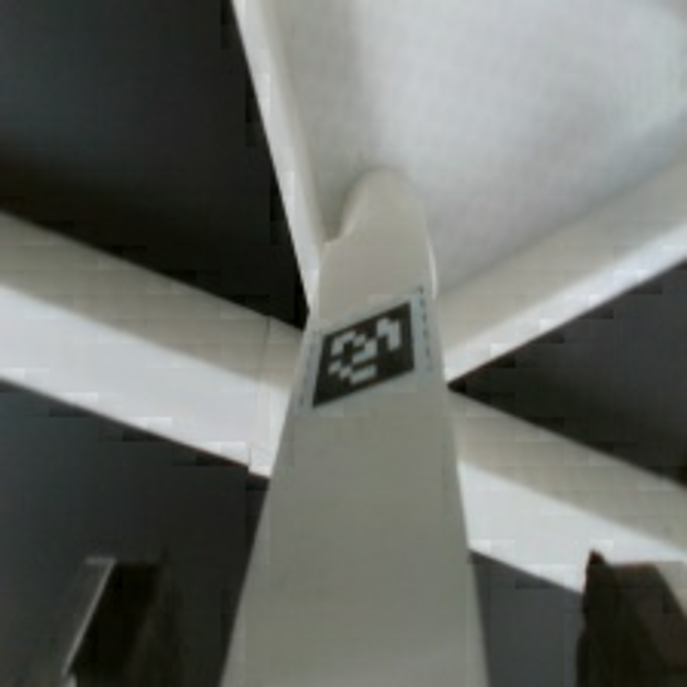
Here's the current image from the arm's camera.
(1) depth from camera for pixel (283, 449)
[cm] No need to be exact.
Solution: Somewhere near 8 cm.
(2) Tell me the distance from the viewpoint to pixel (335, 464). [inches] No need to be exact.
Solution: Somewhere near 3 in.
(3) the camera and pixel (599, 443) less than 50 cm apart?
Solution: yes
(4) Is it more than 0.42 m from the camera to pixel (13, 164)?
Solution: no
